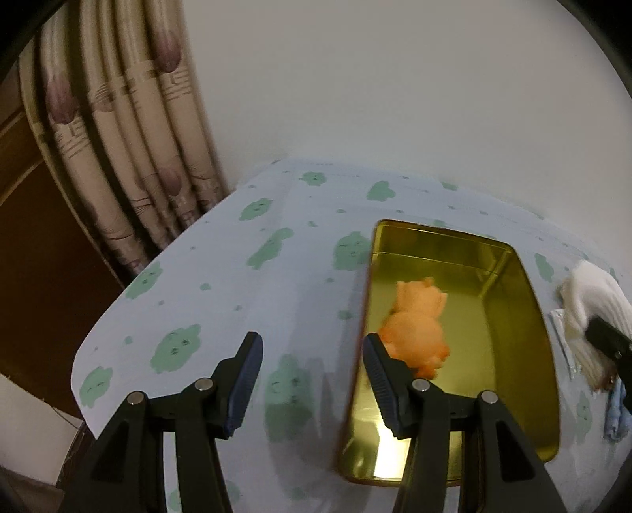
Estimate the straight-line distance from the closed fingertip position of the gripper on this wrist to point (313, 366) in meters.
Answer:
0.060

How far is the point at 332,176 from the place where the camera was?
39.2 cm

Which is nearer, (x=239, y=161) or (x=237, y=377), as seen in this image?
(x=237, y=377)

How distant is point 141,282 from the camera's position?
0.245m

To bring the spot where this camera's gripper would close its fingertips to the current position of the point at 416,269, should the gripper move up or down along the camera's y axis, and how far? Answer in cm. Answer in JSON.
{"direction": "up", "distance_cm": 3.6}

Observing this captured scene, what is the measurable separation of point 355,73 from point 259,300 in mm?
381

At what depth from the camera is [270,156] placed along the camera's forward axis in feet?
1.654

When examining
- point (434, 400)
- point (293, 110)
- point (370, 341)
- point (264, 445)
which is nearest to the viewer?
point (434, 400)

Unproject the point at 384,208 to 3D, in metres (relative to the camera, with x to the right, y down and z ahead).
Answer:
(0.101, -0.087, 0.323)

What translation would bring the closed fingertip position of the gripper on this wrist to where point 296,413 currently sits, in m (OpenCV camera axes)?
(-0.011, 0.065, 0.018)

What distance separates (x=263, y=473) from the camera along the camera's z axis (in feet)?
0.380

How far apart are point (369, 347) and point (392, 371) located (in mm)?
20

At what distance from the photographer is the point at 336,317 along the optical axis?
0.688 feet

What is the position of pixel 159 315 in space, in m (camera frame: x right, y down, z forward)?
(-0.156, 0.046, 0.211)

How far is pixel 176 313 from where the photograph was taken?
213 mm

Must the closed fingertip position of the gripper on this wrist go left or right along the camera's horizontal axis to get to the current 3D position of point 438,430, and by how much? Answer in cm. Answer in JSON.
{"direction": "right", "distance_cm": 3.6}

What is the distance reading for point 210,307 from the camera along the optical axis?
0.219m

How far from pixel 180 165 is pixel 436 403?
0.646 metres

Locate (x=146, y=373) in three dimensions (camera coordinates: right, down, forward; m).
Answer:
(-0.147, 0.092, 0.166)

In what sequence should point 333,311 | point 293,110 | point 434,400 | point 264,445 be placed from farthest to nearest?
point 293,110 → point 333,311 → point 264,445 → point 434,400

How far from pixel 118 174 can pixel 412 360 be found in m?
0.596

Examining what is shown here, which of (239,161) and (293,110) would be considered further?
(239,161)

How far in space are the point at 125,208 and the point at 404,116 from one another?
1.986 feet

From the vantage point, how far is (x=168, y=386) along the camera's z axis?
6.27 inches

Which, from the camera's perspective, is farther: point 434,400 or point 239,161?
point 239,161

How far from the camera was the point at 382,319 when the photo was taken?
20.2 cm

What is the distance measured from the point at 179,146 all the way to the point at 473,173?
64.1 centimetres
